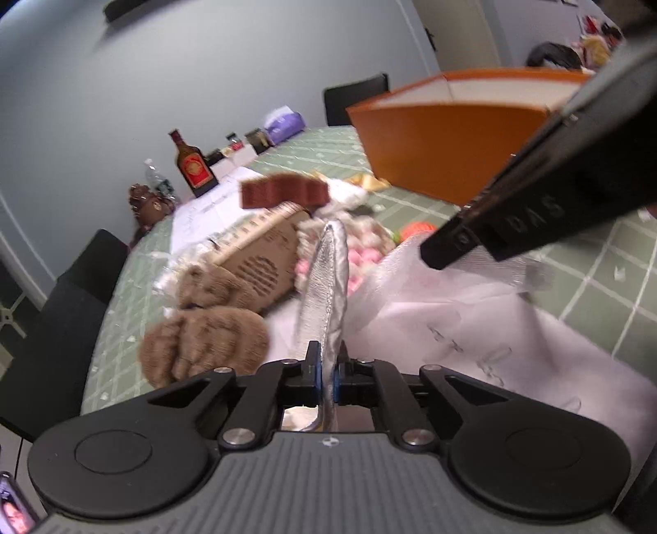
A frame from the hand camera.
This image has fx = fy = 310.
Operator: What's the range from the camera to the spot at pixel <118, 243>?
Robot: 87.9 centimetres
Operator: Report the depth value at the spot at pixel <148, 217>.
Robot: 95.8 centimetres
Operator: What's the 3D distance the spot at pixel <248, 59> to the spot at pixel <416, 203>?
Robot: 107.6 centimetres
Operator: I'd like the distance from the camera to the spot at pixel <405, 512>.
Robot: 3.8 centimetres
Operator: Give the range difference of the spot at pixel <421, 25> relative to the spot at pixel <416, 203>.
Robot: 82.8 centimetres
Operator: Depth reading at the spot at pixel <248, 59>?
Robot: 97.1 centimetres
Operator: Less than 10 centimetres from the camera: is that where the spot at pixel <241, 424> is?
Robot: Yes
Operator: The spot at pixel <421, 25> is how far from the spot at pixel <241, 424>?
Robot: 183.0 centimetres
